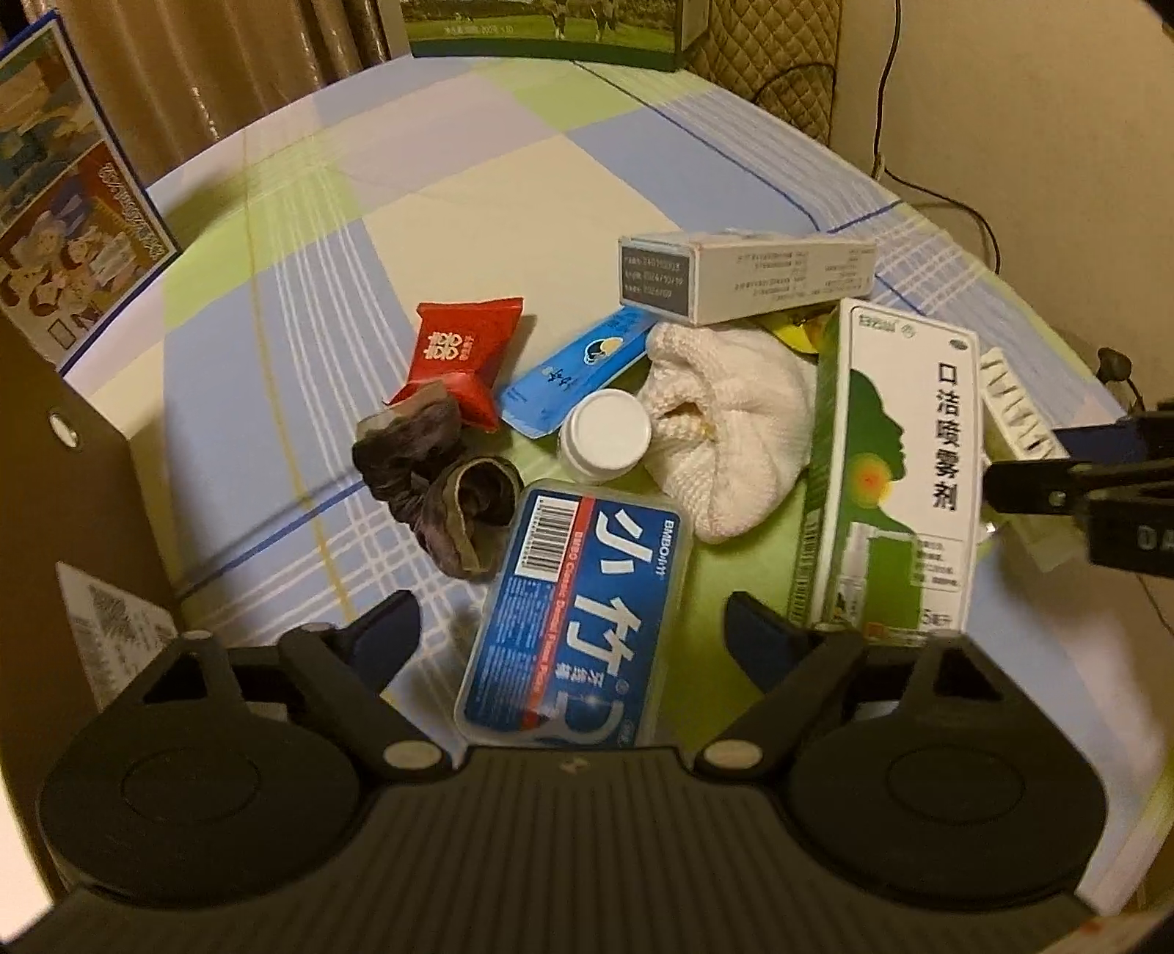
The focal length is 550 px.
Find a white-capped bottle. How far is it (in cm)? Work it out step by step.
Position in the image: (604, 434)
Edge pixels: (575, 405), (635, 465)
Size in the image = √((635 − 575)² + (465 − 405)²) = 85 px
Real size ≈ 2.5 cm
Distance = focal length × real size ÷ size in the image = 550 × 2.5 ÷ 85 = 16.2 cm
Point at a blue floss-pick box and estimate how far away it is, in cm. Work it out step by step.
Position in the image: (579, 587)
Edge pixels: (485, 603), (666, 640)
Size in the image = √((666 − 485)² + (640 − 603)²) = 185 px
Real size ≈ 5.3 cm
Distance = focal length × real size ÷ size in the image = 550 × 5.3 ÷ 185 = 15.8 cm
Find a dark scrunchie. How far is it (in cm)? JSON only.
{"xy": [439, 492], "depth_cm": 15.6}
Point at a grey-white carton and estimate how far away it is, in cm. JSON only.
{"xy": [748, 275], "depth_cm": 17.2}
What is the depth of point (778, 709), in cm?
6.9
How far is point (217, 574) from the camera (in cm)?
19.4
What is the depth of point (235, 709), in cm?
6.2
